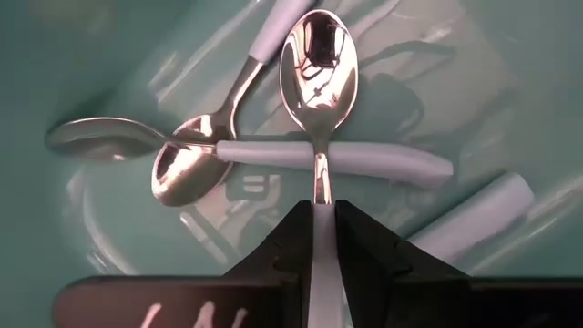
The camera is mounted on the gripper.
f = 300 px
7 cm — is the spot at pixel x=342, y=275 closer than that to the camera? Return JSON. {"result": false}
Is the camera more than 20 cm away from the spot at pixel x=392, y=151? Return JSON. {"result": false}
Report the depth value at the spot at pixel x=511, y=27. I need it in cm. Return JSON. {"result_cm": 10.2}
What's the depth of the spot at pixel x=457, y=21 in this frame? I need it in cm. Return JSON. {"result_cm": 10.4}
What's the range from the camera to the spot at pixel x=479, y=89? I need it in cm. Return JSON. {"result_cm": 10.8}
For the log: distance between the spot at pixel x=392, y=151 and the spot at pixel x=511, y=27? I need it in cm. Return JSON. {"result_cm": 6.0}
Range to the spot at pixel x=285, y=91? I need it in cm. Return JSON. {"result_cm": 10.7}
I'd like the distance from the camera to the spot at pixel x=242, y=114. I need it in cm. Return JSON. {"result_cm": 11.6}
